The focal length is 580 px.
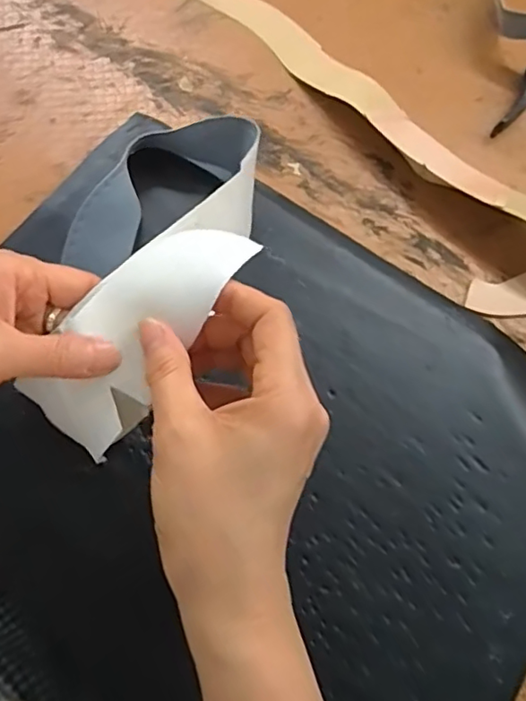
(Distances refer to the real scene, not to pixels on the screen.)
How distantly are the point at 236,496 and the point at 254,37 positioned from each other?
439mm

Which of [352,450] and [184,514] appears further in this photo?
[352,450]

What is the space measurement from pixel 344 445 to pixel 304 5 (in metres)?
0.411

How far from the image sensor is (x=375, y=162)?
0.468 meters

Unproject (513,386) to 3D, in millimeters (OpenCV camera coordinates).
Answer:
(161, 20, 405)

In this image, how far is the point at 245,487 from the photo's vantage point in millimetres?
231

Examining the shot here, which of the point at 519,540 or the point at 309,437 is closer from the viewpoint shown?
the point at 309,437

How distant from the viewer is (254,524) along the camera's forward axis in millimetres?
233

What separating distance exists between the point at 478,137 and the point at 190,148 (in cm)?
25.0

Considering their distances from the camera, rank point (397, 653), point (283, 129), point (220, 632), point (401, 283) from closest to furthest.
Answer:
point (220, 632) < point (397, 653) < point (401, 283) < point (283, 129)

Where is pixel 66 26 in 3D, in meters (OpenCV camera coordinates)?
(-0.182, -0.301, 0.481)

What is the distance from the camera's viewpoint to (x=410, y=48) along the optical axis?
0.512 meters

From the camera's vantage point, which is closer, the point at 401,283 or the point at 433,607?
the point at 433,607

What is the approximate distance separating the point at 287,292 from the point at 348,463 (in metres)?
0.119

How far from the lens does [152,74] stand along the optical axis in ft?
1.565

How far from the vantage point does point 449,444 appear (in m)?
0.391

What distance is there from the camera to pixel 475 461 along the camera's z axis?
389 millimetres

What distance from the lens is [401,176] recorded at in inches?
18.34

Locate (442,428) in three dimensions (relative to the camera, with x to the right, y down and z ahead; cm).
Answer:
(11.1, 4.5, 39.3)

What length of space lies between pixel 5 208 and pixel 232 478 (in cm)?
31.5

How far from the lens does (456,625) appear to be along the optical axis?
0.359 m

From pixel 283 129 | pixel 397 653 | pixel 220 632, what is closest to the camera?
pixel 220 632

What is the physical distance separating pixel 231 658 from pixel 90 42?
1.593 ft
